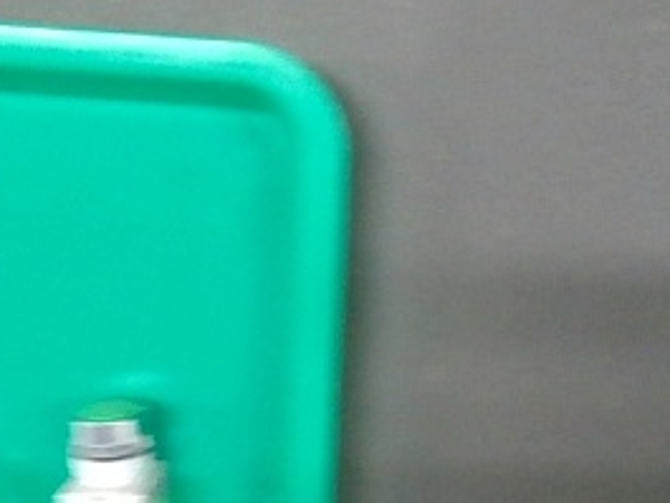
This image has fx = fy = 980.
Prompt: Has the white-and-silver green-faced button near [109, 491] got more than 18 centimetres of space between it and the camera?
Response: yes

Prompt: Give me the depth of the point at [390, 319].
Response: approx. 38.0 centimetres

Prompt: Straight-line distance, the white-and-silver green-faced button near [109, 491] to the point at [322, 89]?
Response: approx. 16.7 centimetres

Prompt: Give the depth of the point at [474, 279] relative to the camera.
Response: approx. 37.4 centimetres

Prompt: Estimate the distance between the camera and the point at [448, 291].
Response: approx. 37.6 centimetres

